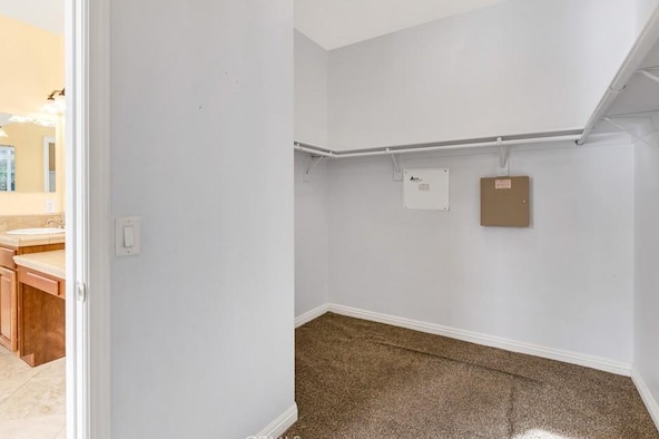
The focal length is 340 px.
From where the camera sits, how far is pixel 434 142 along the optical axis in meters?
2.74

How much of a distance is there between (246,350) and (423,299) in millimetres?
1946

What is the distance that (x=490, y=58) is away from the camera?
8.62ft

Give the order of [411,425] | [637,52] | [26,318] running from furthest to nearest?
1. [26,318]
2. [411,425]
3. [637,52]

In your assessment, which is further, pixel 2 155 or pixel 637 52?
pixel 2 155

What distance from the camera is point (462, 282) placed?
9.38ft

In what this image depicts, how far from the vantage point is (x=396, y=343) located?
9.08ft

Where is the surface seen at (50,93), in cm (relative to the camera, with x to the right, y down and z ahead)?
(-249, -113, 291)

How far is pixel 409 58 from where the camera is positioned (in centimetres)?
295

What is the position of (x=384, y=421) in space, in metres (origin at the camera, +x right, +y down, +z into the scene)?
(0.29, 1.07, 1.80)

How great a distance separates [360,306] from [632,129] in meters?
2.46

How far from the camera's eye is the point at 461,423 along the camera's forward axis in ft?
5.89

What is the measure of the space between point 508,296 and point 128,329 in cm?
261

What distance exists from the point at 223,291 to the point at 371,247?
207 cm

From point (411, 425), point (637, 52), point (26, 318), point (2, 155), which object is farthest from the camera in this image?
point (2, 155)

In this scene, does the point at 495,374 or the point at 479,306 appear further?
the point at 479,306

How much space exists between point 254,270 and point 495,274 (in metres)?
2.05

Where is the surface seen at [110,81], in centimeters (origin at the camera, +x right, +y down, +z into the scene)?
(-67, -42, 101)

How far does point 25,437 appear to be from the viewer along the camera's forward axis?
64.3 inches

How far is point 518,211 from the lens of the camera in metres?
2.55

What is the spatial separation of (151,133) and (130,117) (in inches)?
3.2

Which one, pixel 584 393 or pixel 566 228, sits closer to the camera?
pixel 584 393

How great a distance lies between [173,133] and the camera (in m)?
1.20
